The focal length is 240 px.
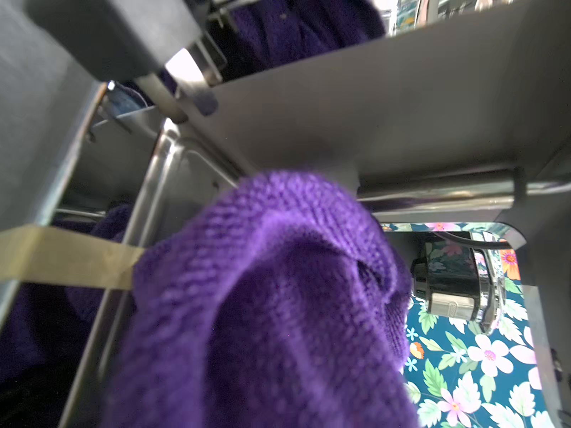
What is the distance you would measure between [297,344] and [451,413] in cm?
77.1

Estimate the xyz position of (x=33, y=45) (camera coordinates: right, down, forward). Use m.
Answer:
(-0.075, -0.047, 0.075)

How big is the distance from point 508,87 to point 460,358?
2.551 feet

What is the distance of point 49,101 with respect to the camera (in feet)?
0.257

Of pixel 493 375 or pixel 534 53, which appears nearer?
pixel 534 53

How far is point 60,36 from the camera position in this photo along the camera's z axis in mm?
57

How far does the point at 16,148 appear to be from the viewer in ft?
0.240

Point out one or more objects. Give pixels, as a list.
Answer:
- cloth (281, 297)

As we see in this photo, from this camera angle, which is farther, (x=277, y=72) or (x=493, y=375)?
(x=493, y=375)

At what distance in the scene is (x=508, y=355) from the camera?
56.5cm

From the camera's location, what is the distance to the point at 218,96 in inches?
3.29

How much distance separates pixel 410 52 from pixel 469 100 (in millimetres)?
22

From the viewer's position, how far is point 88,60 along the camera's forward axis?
0.061 meters

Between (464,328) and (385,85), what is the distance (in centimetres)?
80.0

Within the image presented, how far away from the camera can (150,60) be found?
6.1 centimetres

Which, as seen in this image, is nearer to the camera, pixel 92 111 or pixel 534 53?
pixel 534 53

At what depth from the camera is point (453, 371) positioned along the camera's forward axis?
0.598 metres

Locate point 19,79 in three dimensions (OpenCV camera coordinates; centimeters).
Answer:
(-7.7, -3.7, 7.3)
